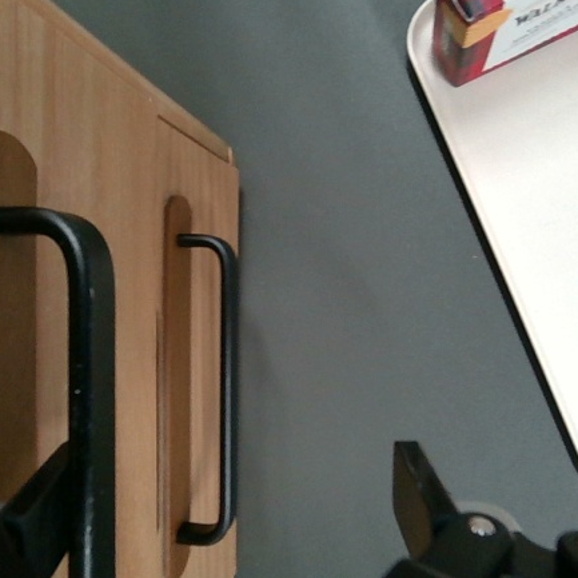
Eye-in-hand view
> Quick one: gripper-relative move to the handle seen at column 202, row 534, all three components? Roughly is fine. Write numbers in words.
Left one inch, down four inches, forward four inches.
